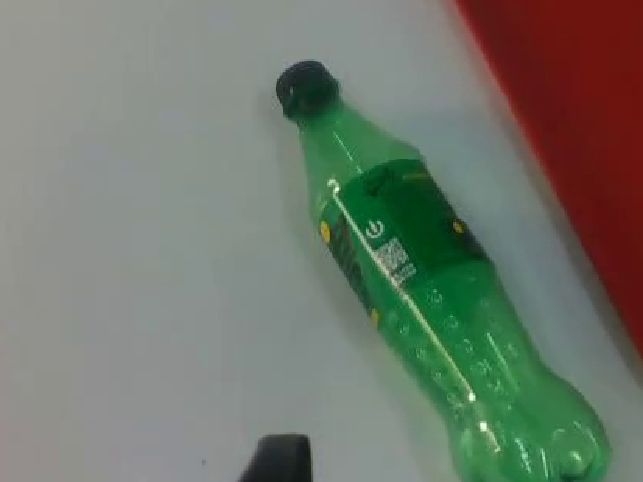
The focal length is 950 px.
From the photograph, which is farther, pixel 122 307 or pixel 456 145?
pixel 456 145

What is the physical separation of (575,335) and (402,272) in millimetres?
100

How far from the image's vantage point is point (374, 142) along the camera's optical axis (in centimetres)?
43.5

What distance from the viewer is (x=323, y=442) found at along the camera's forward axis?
0.41 metres

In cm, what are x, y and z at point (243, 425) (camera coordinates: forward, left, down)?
(41.4, 3.4, 8.0)

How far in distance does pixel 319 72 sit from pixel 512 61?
0.12 m

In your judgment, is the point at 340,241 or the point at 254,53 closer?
the point at 340,241

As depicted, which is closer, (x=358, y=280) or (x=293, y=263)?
(x=358, y=280)

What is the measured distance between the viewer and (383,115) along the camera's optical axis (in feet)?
1.66

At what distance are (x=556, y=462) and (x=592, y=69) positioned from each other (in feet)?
0.81

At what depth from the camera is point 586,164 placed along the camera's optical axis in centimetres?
49.1

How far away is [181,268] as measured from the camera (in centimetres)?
45.4

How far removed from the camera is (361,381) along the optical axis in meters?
0.43

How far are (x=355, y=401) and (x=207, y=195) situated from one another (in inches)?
5.14

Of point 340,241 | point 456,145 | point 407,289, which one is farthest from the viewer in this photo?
point 456,145

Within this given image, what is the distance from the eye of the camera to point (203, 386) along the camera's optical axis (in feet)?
1.39

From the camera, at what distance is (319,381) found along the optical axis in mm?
426

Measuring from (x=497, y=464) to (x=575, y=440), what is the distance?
0.03m

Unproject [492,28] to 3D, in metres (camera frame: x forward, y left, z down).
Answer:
(0.534, -0.096, -0.119)

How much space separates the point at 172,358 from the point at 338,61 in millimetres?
195

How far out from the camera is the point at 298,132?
0.50m

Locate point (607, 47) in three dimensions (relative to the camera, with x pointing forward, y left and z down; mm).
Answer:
(535, -161, -109)

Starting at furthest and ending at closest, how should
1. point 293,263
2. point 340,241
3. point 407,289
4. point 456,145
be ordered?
point 456,145 > point 293,263 > point 340,241 > point 407,289
